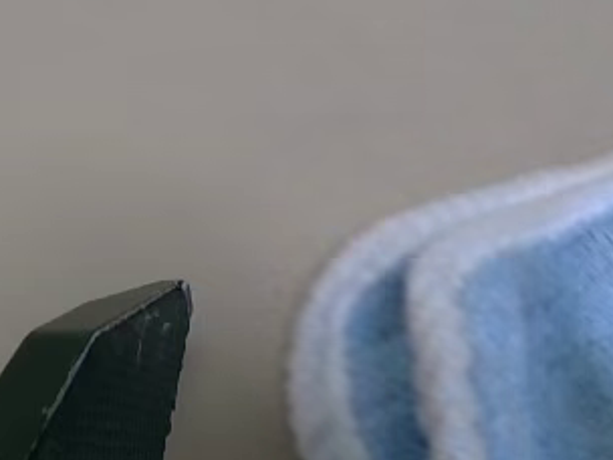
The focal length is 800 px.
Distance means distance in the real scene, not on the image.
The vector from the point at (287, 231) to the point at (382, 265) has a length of 1.7 centimetres.
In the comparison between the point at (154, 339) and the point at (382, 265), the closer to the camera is the point at (154, 339).
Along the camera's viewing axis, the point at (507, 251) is 13.8 centimetres out.
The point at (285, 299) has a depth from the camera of 12.7 centimetres.
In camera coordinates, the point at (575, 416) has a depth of 11.8 centimetres.
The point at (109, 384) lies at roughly 7.9 centimetres from the camera.
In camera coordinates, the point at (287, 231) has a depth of 13.8 centimetres.
